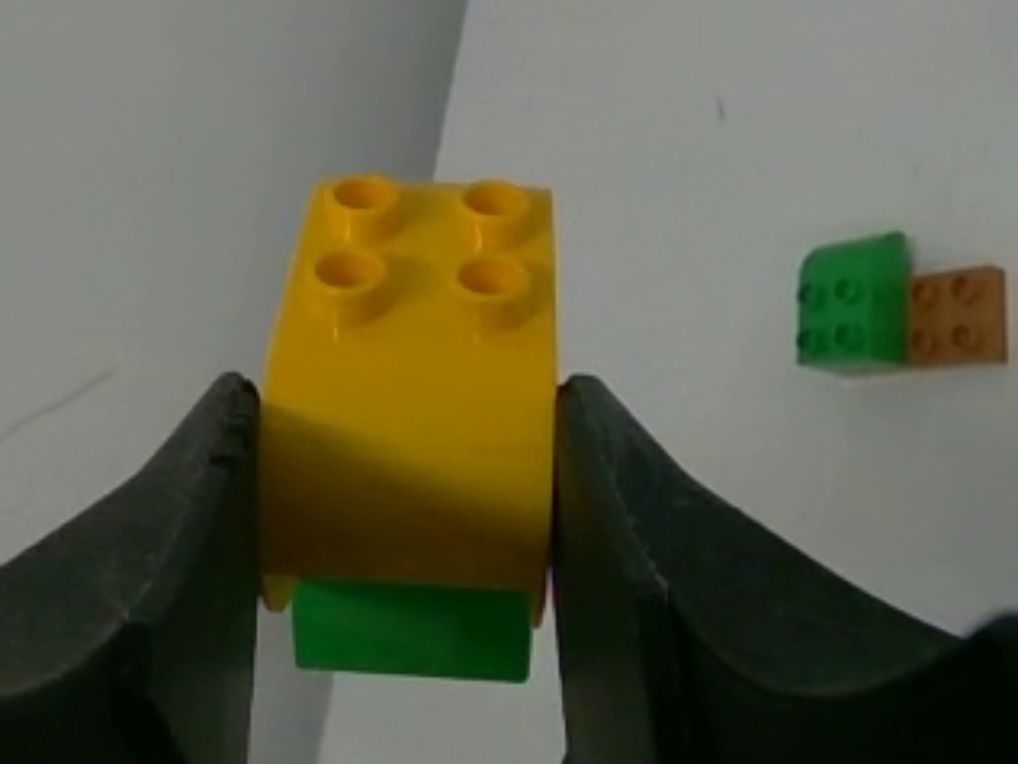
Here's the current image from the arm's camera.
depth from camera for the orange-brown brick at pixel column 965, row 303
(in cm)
41.1 cm
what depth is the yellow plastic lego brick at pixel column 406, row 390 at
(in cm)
13.7 cm
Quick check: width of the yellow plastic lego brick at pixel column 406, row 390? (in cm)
3.1 cm
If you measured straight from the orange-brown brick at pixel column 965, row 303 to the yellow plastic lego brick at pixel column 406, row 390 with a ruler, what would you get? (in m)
0.326 m
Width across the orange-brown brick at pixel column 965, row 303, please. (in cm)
3.1 cm
